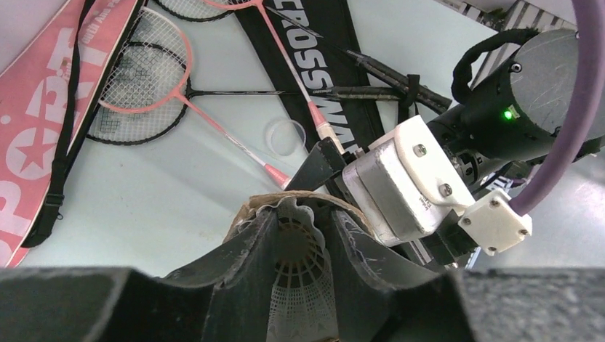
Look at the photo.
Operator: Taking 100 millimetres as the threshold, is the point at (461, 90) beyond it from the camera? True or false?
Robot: True.
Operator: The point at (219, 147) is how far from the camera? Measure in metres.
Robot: 0.544 metres, roughly.
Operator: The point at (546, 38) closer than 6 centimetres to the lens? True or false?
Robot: False.
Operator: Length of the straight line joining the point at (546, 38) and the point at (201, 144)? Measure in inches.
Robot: It's about 19.4 inches.
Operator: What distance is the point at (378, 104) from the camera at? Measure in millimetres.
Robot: Roughly 559 millimetres.
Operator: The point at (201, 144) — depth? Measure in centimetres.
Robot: The depth is 54.5 centimetres.
